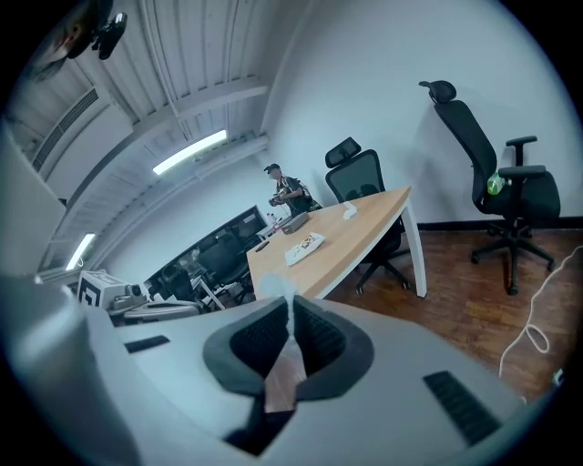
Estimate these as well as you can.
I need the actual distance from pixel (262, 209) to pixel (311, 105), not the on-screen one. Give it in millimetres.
2421
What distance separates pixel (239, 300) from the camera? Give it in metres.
2.114
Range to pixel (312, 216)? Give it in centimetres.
117.3
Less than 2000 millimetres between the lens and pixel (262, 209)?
No
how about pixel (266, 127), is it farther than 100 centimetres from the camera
Yes
